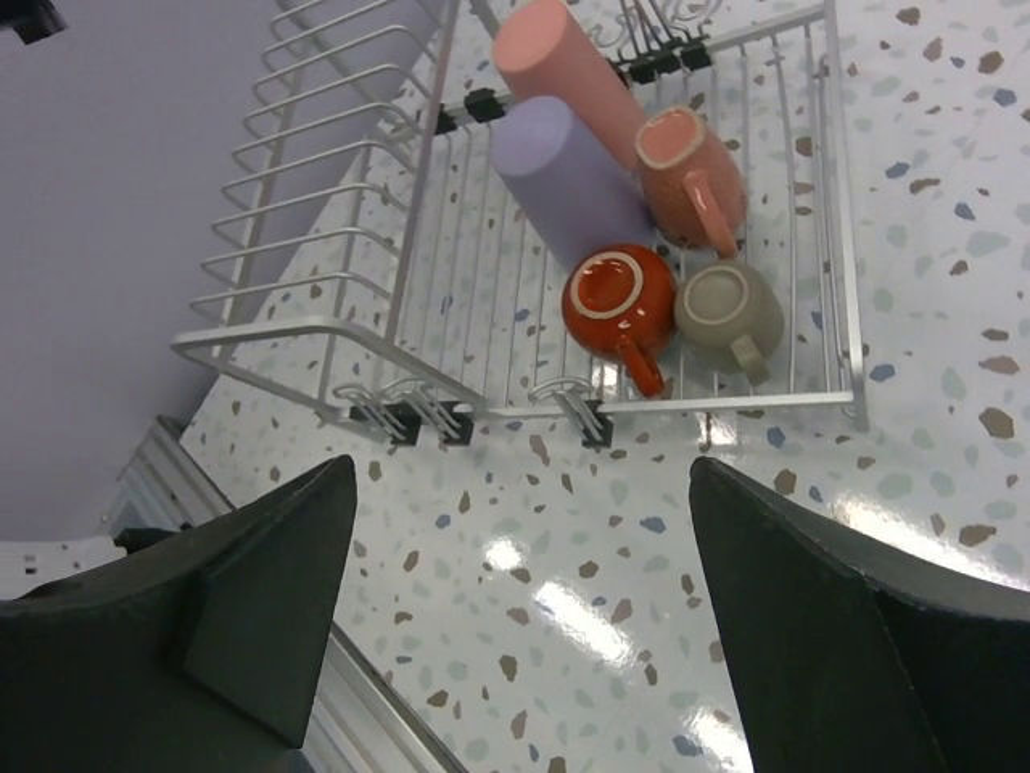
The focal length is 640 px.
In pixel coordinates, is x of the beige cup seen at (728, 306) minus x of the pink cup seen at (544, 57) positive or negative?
Positive

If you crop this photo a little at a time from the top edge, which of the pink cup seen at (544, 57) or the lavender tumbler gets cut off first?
The pink cup

